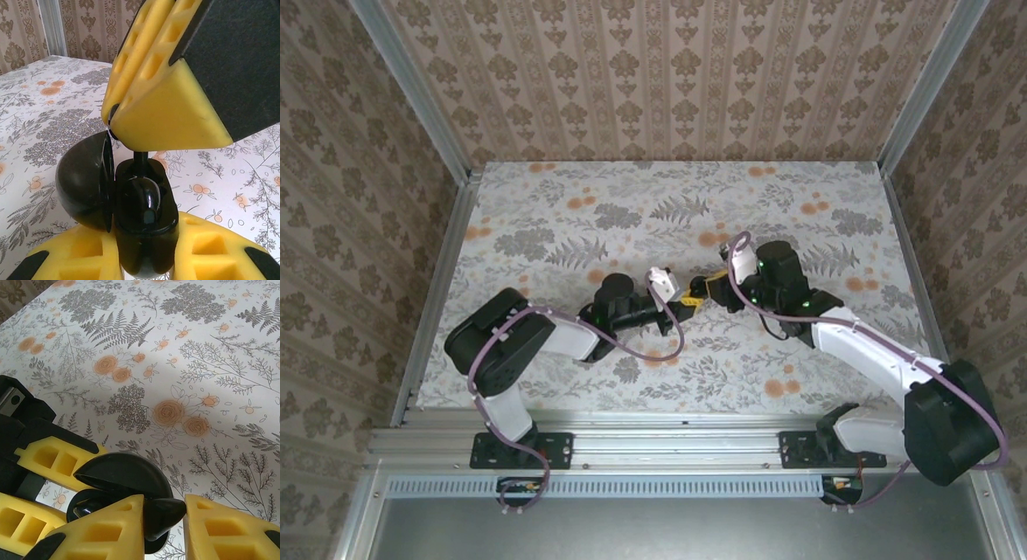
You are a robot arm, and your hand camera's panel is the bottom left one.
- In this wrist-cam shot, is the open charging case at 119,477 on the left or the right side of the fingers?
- Left
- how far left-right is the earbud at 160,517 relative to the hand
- Left 0.2 cm
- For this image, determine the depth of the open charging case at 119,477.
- 9.8 cm
